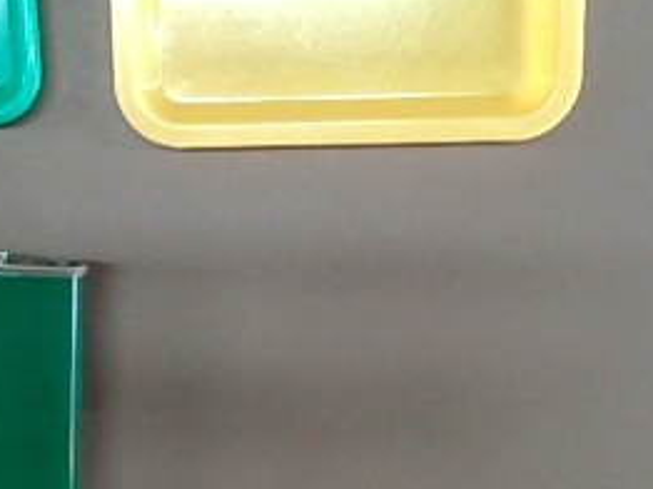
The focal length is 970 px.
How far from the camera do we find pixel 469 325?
602 millimetres

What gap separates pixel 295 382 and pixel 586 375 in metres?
0.181

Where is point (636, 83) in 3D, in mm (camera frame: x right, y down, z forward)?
(182, -95, 585)

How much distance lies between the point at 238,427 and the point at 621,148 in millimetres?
288

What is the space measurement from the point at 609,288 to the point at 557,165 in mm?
83

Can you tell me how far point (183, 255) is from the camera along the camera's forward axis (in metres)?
0.580

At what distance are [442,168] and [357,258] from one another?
0.241 ft

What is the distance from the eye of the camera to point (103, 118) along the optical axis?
22.18 inches

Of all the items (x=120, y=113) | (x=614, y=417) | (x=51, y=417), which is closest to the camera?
(x=51, y=417)

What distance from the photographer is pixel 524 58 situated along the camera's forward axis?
22.67 inches

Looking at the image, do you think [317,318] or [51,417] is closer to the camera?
[51,417]

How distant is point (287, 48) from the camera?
566 mm

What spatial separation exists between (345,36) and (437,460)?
0.880 feet

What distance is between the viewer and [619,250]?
601mm

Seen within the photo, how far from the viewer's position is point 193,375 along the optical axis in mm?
593

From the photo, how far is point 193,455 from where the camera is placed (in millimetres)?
602

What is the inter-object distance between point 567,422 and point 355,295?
0.158 meters

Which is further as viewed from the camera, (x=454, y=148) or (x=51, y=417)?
(x=454, y=148)

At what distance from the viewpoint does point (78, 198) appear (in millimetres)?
570

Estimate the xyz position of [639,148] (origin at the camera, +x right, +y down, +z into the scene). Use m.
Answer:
(0.185, -0.057, 0.592)

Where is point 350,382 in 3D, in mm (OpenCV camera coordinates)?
(14, 86, 602)

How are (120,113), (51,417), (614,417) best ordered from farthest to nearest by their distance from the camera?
(614,417) > (120,113) > (51,417)
